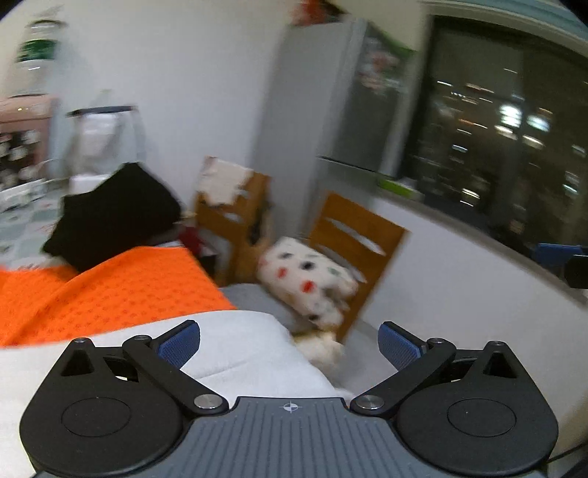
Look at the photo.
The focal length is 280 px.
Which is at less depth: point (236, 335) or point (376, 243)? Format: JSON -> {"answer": "point (236, 335)"}
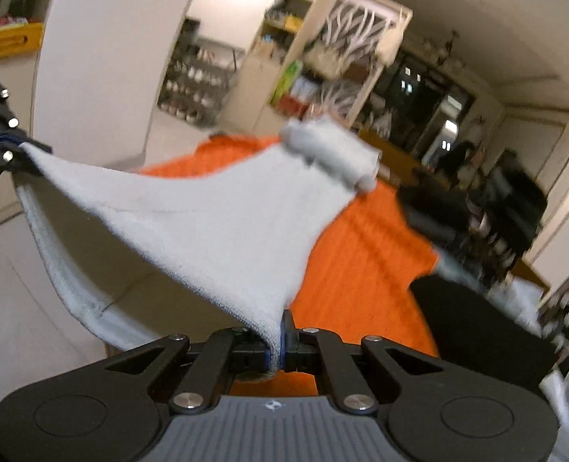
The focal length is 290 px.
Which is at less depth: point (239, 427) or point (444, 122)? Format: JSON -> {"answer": "point (239, 427)"}
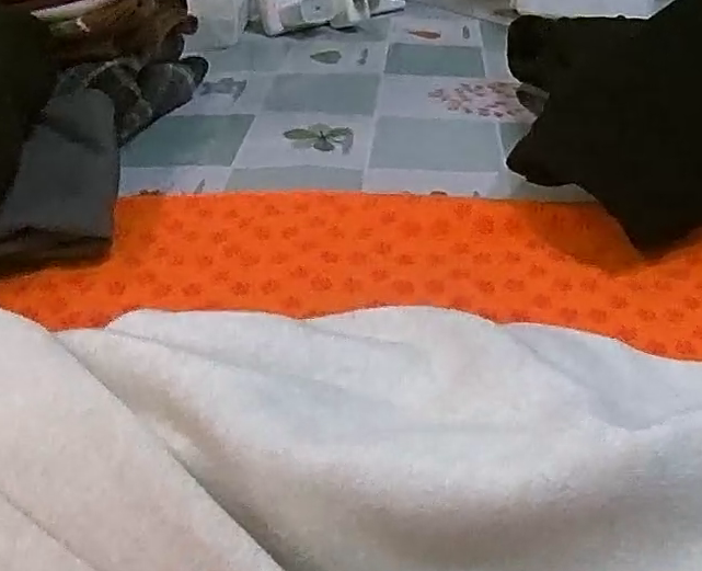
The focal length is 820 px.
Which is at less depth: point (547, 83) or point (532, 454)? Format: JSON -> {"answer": "point (532, 454)"}
